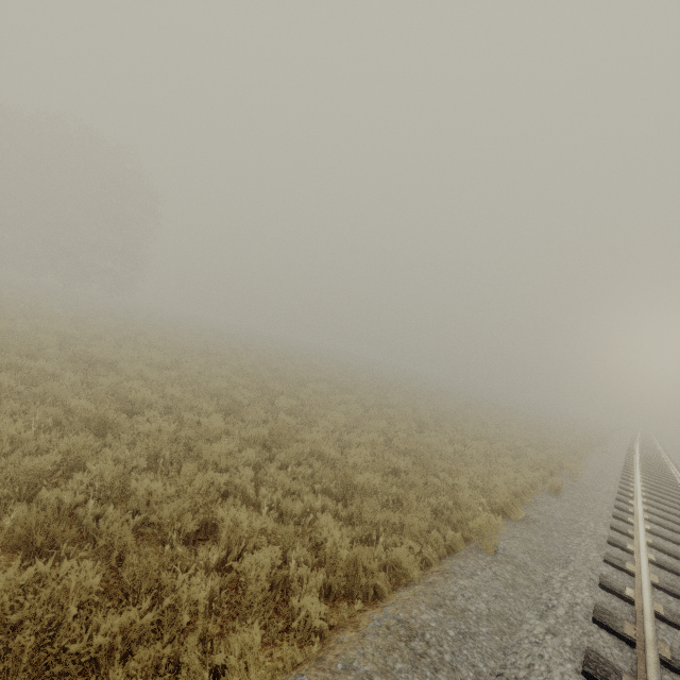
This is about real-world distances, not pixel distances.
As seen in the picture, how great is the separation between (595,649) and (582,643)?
0.12 meters

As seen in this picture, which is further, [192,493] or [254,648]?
[192,493]

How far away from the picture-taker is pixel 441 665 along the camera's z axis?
120 inches

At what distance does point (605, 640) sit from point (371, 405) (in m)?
11.9

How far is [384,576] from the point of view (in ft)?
14.7

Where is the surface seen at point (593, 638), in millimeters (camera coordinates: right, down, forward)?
(2772, 3260, 3719)

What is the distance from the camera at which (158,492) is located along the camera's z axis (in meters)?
4.61

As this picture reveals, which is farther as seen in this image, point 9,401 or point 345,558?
point 9,401

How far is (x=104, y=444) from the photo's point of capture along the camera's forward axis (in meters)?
6.24

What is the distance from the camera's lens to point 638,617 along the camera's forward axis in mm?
4164

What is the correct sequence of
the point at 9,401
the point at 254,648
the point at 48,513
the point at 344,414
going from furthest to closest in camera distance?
1. the point at 344,414
2. the point at 9,401
3. the point at 48,513
4. the point at 254,648

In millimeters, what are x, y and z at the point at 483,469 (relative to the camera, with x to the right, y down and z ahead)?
(4231, 3794, 9992)

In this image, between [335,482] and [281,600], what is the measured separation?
133 inches

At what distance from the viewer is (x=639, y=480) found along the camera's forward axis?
39.8ft

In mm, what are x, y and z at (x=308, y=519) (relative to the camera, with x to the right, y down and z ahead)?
(-500, 2855, 5422)

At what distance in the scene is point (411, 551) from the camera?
5223 millimetres

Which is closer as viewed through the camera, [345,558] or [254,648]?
[254,648]

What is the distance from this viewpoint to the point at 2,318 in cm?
1419

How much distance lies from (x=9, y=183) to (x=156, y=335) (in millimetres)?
26144

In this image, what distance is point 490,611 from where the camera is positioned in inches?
155

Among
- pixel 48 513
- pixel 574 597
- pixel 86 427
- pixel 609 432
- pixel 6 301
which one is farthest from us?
pixel 609 432
